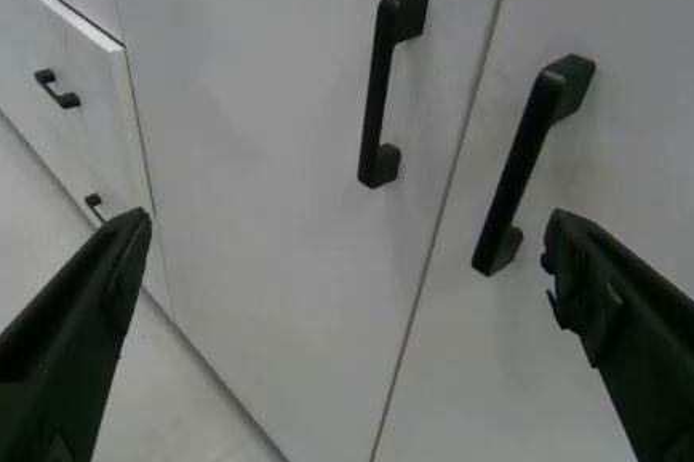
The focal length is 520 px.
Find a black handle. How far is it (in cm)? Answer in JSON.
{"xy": [565, 77], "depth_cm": 17.8}
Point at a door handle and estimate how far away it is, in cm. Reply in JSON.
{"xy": [67, 101], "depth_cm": 65.6}
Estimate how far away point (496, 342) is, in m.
0.29
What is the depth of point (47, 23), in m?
0.63
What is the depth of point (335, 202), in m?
0.35
